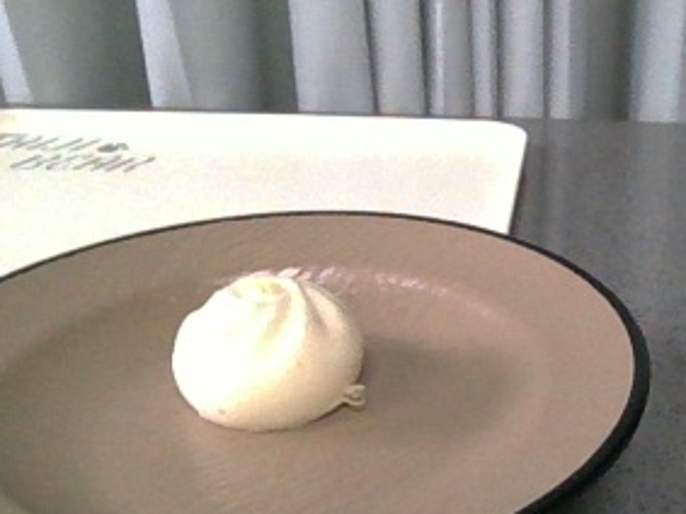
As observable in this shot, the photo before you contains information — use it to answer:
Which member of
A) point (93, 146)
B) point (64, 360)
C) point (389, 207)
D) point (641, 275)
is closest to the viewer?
point (64, 360)

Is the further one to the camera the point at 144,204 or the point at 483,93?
the point at 483,93

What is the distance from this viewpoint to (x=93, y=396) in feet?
1.04

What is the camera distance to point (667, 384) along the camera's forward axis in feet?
1.14

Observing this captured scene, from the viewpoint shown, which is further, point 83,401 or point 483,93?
point 483,93

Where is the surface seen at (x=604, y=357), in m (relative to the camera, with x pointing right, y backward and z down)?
(0.077, -0.277, 0.029)

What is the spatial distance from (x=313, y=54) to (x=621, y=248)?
32.9 cm

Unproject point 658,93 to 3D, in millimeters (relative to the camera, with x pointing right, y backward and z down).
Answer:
(227, -693, -119)

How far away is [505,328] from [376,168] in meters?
0.29

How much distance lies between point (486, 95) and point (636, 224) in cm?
23.6

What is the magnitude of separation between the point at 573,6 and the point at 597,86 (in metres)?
0.06

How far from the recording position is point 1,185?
1.992 ft

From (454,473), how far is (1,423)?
13.1 centimetres

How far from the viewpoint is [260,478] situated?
0.27 m

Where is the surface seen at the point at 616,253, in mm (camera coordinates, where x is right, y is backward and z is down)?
(135, -468, -3)

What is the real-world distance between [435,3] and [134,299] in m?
0.41

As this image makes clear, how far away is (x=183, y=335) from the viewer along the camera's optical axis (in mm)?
301

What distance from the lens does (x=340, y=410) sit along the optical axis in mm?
305

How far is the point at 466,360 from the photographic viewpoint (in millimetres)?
318

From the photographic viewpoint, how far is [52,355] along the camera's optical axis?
1.068ft

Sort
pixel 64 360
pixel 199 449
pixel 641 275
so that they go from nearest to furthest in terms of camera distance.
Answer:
pixel 199 449 → pixel 64 360 → pixel 641 275

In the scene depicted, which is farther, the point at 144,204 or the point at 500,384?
the point at 144,204

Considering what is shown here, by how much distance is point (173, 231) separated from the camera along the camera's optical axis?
1.249ft
